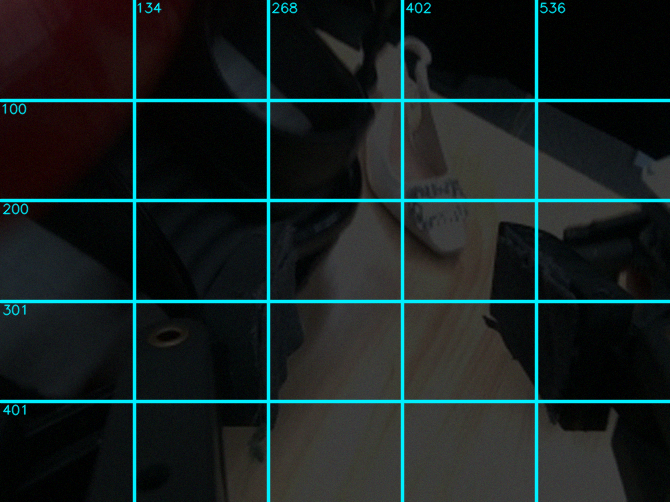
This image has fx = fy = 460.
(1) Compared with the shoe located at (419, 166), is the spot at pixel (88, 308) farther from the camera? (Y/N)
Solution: N
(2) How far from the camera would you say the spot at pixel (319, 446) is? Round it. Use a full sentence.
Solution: The camera sees the spot at pixel (319, 446) at a depth of 13 inches.
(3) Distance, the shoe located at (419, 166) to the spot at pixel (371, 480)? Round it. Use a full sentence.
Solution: The actual distance between the shoe located at (419, 166) and the spot at pixel (371, 480) is close to 11 inches.
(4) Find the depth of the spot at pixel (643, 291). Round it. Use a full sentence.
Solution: From the viewpoint of this photo, the spot at pixel (643, 291) is 11 inches away.
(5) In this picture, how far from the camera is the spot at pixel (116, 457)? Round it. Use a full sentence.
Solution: Along the camera's viewing axis, the spot at pixel (116, 457) is 2 inches out.
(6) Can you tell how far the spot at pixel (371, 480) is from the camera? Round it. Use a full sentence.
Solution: Looking through the camera, the spot at pixel (371, 480) is about 13 inches away.
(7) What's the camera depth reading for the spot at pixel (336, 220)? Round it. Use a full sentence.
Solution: The spot at pixel (336, 220) appears at a camera distance of 12 inches.
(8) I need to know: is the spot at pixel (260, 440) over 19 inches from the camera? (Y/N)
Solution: N
